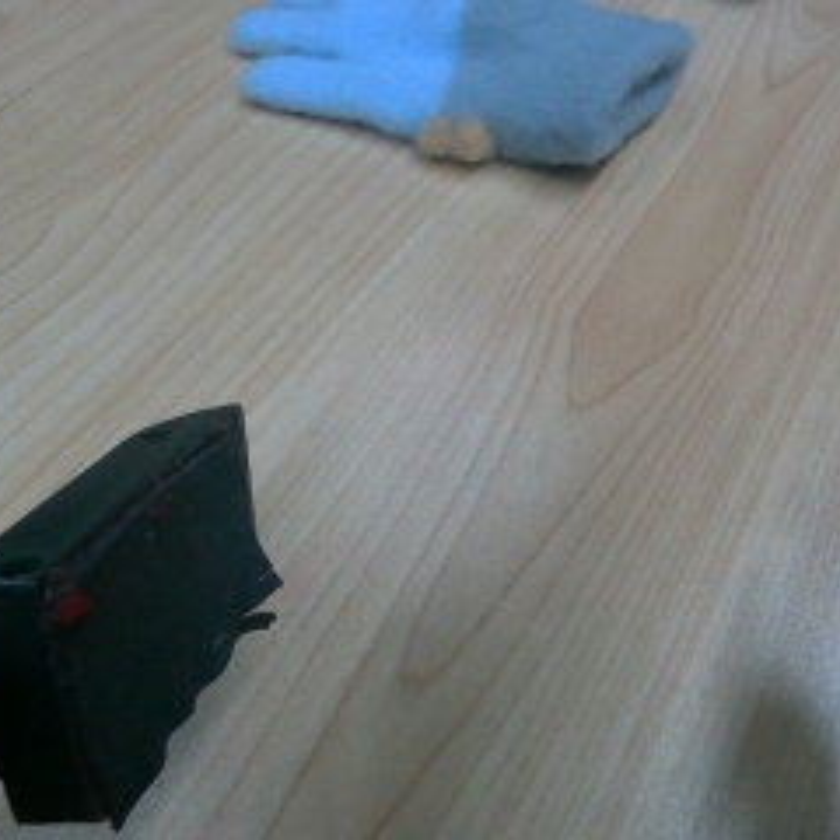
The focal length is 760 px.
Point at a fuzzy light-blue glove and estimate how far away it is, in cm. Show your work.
Pixel: (519, 78)
Endpoints: (243, 82), (677, 82)
Span in pixels = 677 - 243 = 434 px
Actual span ≈ 11.7 cm
Depth = focal length * actual span / span in pixels = 760 * 11.7 / 434 = 20.5 cm
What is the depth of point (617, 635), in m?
0.118
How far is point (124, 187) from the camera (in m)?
0.184
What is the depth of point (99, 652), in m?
0.064
